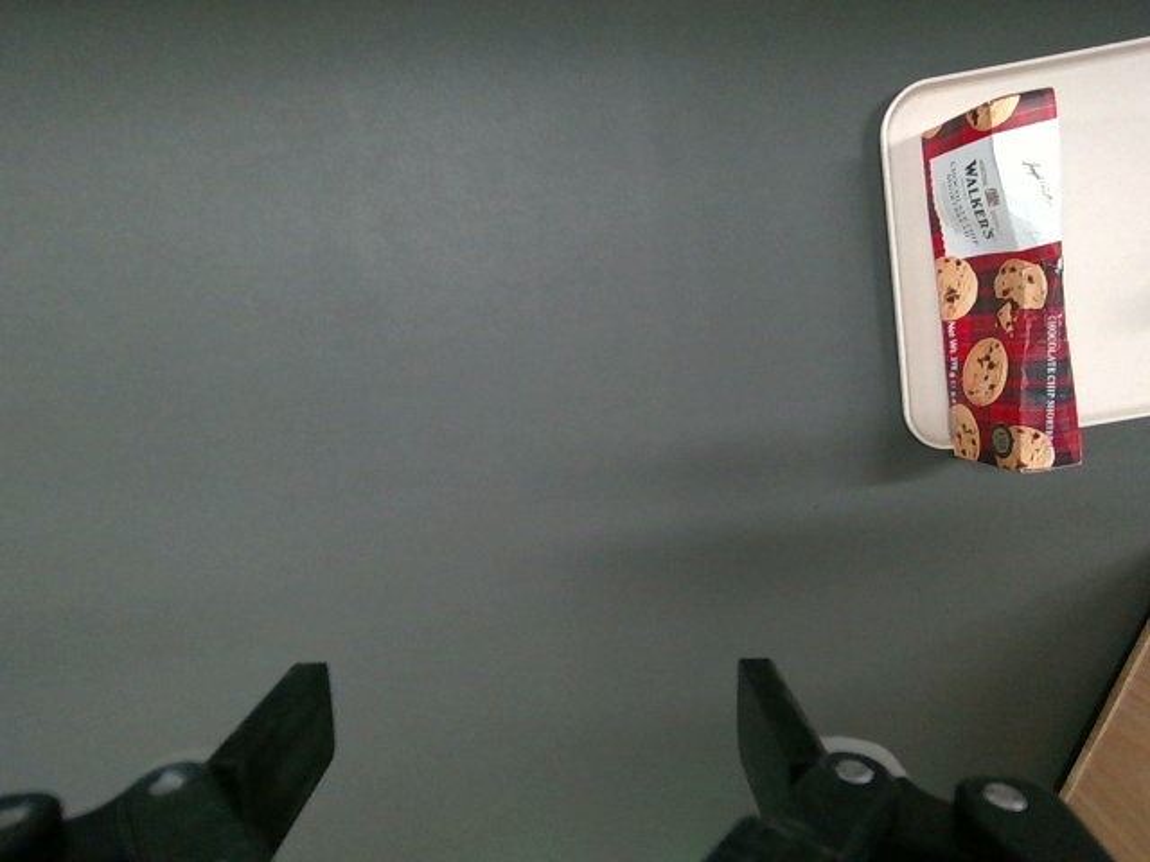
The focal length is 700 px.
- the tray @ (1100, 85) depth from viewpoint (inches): 19.2
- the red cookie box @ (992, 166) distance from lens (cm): 42.3
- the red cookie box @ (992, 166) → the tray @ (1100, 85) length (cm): 15.4
